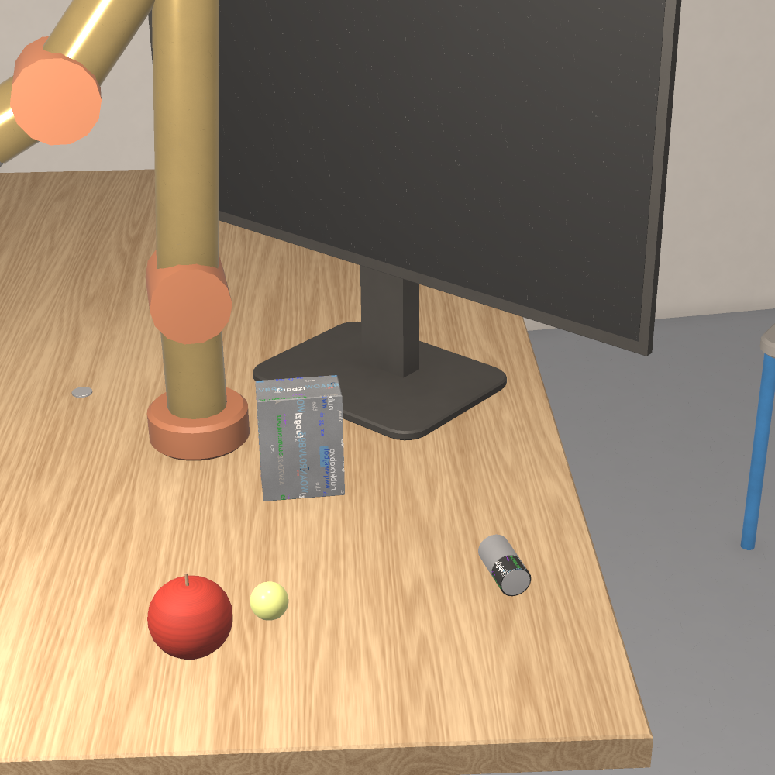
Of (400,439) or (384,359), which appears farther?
(384,359)

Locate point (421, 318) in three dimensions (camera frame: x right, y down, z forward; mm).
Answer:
(38, -77, 1563)

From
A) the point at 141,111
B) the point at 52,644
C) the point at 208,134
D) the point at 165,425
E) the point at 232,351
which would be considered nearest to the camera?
the point at 52,644

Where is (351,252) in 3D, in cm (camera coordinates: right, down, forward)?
(-3.5, -13.3, 138.1)

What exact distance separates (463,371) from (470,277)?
15.6 cm

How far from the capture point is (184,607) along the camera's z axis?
1001 millimetres

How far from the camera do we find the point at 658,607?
2.66m

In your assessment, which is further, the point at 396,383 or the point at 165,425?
the point at 396,383

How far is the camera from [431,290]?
64.24 inches

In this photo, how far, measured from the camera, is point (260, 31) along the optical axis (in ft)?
4.44

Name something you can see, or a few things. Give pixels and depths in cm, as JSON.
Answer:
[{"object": "battery", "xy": [504, 565], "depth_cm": 109.1}, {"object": "monitor", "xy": [451, 173], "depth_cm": 126.1}]

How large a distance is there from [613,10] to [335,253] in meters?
0.41

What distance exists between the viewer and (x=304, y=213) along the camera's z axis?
1404mm

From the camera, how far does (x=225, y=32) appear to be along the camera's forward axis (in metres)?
1.39

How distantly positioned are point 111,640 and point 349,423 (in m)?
0.37

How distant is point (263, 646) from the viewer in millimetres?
1043

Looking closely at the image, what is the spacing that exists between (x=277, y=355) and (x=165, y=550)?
352 millimetres

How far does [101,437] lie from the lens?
1329mm
